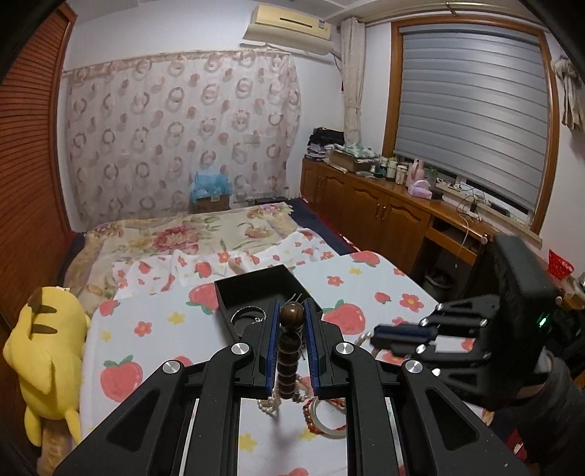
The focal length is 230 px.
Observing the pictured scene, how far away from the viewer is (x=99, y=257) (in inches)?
31.23

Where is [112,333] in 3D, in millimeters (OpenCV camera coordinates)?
(-314, 146, 278)

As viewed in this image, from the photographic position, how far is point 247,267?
2.719 ft

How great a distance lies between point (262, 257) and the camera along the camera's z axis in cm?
97.4

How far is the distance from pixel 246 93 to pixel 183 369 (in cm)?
223.8

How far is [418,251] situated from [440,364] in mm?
1386

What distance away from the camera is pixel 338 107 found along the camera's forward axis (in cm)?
213.3

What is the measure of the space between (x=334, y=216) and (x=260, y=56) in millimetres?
1742

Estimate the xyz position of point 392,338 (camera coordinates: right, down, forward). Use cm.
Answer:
(8.9, 7.8, 17.4)

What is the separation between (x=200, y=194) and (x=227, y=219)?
762mm

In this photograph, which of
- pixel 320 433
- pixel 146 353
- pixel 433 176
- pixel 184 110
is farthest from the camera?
pixel 184 110

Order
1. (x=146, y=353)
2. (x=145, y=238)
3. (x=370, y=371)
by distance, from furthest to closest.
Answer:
(x=145, y=238), (x=146, y=353), (x=370, y=371)

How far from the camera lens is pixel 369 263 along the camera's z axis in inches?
21.06

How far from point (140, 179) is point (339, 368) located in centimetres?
219.2

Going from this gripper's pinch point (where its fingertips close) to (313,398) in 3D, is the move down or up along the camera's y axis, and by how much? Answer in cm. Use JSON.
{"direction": "down", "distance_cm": 16.1}

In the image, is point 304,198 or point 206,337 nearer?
point 206,337

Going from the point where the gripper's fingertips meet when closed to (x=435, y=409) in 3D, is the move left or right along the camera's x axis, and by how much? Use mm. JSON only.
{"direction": "right", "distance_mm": 47}

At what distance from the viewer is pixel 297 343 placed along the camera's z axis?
114 millimetres

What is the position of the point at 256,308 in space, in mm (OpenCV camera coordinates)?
(-58, 97, 359)

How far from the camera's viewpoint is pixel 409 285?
46.6 centimetres

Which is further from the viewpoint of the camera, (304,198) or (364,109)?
(304,198)

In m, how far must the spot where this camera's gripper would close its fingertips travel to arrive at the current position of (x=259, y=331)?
0.038

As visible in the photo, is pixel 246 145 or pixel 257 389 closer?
pixel 257 389

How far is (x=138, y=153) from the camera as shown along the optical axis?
59.35 inches

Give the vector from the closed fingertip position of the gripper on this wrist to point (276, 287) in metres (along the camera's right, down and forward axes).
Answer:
(-0.029, 0.036, 0.282)

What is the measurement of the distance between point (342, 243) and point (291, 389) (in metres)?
1.101

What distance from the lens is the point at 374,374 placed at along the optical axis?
64 millimetres
